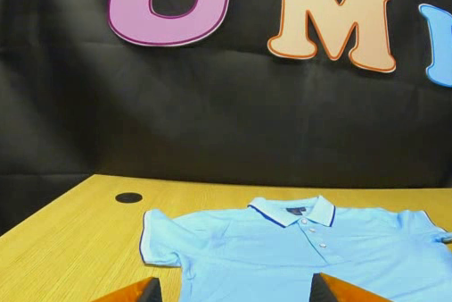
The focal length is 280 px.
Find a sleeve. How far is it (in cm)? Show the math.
Pixel: (171, 241)
Edges: (141, 235), (207, 243)
Apparent size = sqrt((207 - 141)**2 + (243 - 235)**2) = 66 px
Actual size ~ 9.0 cm
Depth = focal length * actual size / apparent size = 280 * 9.0 / 66 = 38.2 cm
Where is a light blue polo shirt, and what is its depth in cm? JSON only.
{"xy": [234, 256], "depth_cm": 34.4}
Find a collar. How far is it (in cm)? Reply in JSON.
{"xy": [270, 207], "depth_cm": 49.6}
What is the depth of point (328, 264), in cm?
33.0
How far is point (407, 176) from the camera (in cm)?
65.9
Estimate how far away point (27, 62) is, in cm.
50.0
